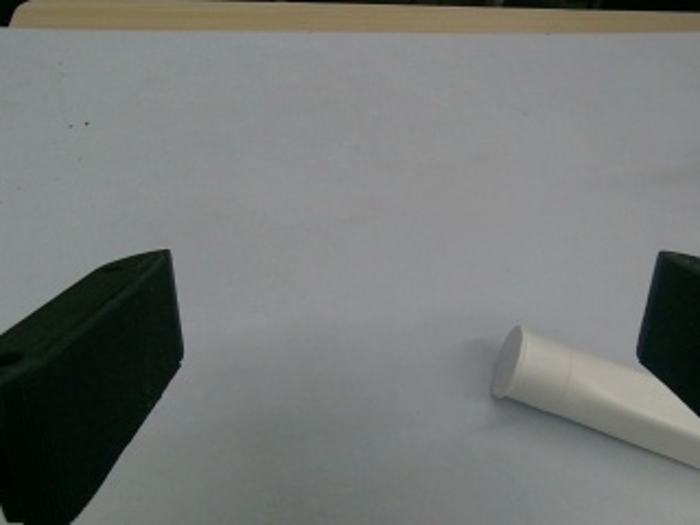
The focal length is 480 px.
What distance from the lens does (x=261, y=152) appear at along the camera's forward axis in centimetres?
25.3

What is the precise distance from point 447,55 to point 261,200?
20.1cm

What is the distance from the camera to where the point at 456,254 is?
22.0 cm

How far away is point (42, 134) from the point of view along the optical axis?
24.5 centimetres

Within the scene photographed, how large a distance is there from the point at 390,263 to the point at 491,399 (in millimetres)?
72

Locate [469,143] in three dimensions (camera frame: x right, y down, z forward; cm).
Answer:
(7.1, -7.0, 27.7)

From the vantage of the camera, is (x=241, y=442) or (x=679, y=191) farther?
(x=679, y=191)

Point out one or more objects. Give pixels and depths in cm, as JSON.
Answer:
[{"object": "tube", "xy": [602, 403], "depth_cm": 15.7}]

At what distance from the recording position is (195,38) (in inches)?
12.65

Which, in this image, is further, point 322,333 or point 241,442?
point 322,333

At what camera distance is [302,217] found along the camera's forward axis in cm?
22.6

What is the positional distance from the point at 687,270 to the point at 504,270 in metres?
0.139

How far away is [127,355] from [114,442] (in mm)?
13

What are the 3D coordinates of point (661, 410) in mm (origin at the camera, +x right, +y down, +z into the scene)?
(107, 51, 156)

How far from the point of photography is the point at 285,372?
0.175m

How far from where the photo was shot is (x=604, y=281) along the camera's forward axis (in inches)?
8.59

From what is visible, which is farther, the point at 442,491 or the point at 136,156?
the point at 136,156

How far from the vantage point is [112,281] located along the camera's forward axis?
0.259 feet
